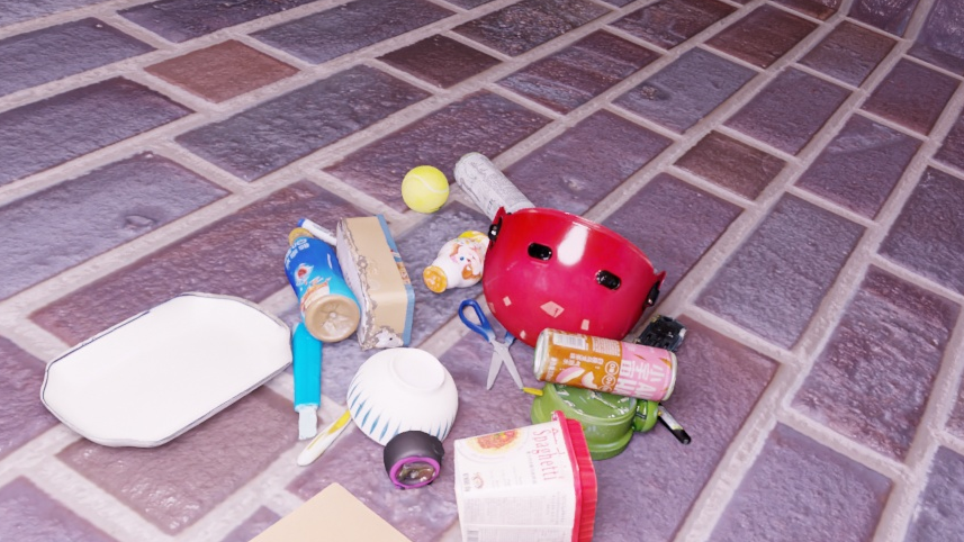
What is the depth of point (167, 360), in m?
1.040
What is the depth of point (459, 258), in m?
1.273
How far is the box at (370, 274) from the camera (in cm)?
121.7
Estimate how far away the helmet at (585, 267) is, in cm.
117.7
